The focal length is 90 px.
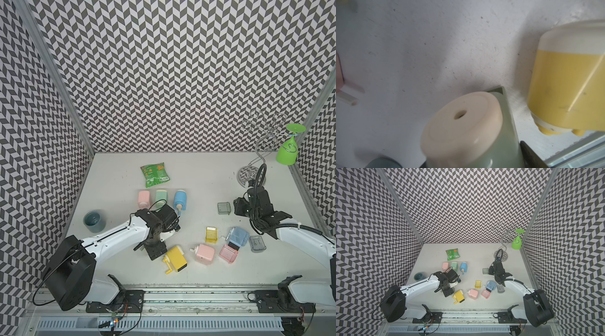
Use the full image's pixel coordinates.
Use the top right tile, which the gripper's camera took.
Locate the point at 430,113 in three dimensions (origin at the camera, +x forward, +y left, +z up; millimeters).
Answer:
(152, 76, -36)

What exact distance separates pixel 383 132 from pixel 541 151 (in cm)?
30.2

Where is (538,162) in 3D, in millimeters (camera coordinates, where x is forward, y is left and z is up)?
(67, -43, -49)

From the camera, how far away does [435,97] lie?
0.136 meters

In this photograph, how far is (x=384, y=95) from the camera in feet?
0.489

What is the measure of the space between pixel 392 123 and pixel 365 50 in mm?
123

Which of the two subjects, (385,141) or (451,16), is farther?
(385,141)

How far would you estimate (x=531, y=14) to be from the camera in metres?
0.080

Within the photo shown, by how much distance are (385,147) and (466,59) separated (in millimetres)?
277

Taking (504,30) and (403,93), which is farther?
(403,93)

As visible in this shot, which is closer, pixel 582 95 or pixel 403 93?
pixel 582 95

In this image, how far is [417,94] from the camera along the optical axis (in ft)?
0.454

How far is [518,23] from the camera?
3.32 inches

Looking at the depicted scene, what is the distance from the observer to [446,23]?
0.093m

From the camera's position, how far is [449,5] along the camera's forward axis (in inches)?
3.42

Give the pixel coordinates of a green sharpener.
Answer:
(467, 130)

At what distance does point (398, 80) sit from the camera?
13.3 cm

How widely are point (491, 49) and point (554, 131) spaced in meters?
0.092
